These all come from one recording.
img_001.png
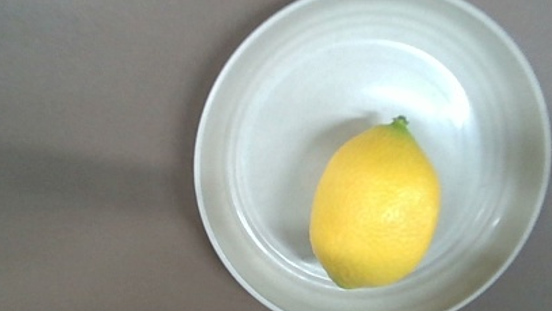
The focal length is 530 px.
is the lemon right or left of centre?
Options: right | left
right
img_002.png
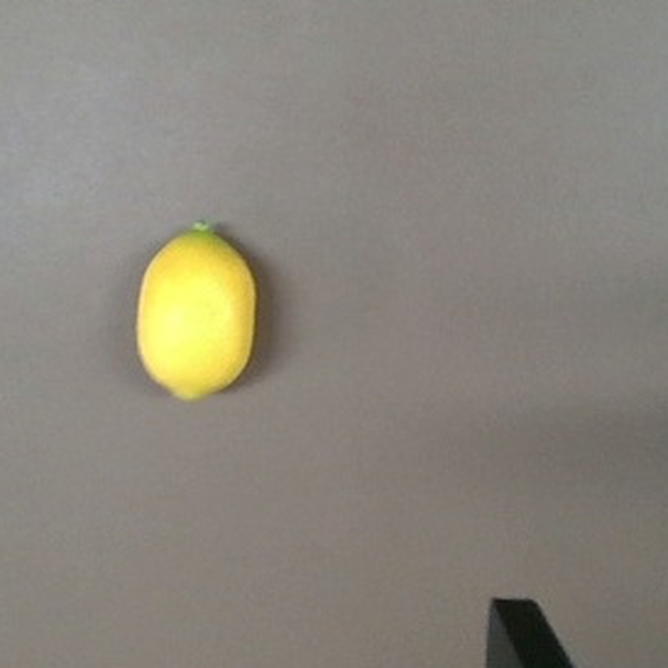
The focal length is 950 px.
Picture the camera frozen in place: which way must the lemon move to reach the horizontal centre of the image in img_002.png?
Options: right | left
right
